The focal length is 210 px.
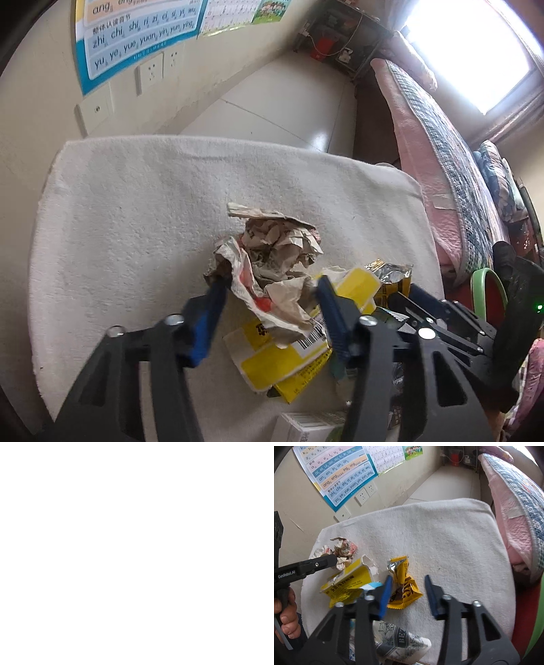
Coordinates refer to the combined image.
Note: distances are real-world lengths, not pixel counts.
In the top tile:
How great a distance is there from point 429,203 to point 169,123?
810mm

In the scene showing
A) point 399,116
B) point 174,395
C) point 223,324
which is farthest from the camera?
point 399,116

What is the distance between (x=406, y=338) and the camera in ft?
0.213

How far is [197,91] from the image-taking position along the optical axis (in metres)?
0.644

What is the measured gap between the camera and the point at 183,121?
684 mm

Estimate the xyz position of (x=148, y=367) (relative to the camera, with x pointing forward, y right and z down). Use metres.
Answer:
(0.107, -0.090, 0.100)

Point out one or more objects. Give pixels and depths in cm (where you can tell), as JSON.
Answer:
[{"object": "towel-covered table", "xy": [135, 203], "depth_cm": 14.4}, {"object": "milk carton", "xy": [305, 428]}, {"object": "bed", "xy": [441, 152], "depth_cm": 40.9}]

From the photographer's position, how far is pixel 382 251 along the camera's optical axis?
22.3cm

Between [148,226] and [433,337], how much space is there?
0.189m

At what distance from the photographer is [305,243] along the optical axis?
0.128m

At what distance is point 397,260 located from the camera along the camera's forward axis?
22.9 cm

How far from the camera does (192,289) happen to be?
140mm

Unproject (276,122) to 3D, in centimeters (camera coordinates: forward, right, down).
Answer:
(90.5, 1.7, -50.8)

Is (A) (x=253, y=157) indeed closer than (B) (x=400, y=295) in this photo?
No

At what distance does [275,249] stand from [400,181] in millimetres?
276

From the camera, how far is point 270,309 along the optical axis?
92 mm

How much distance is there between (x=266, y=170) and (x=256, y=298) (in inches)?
5.47

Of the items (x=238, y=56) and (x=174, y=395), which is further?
(x=238, y=56)
